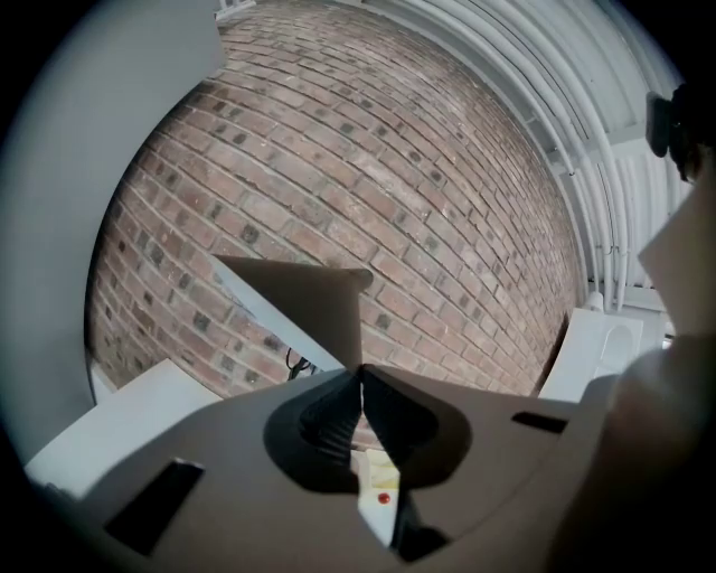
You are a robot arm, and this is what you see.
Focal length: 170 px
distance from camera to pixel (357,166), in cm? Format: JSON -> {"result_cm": 34.7}
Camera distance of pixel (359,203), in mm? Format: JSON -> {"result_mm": 358}
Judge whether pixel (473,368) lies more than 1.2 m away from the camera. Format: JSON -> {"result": false}
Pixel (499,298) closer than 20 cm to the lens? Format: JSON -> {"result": false}
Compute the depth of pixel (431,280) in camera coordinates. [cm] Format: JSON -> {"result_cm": 42.0}
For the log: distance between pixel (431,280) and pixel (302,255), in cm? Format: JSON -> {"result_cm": 32.1}
